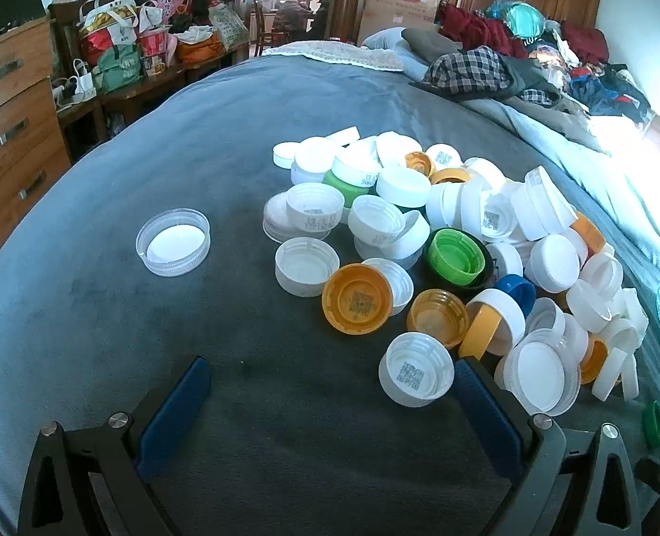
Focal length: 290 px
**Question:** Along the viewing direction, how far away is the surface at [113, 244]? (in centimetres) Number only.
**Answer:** 13.4

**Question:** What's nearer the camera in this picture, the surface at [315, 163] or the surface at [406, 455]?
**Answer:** surface at [406, 455]

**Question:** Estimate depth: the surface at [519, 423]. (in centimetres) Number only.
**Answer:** 5.9

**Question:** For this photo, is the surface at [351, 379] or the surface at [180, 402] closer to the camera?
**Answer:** surface at [180, 402]

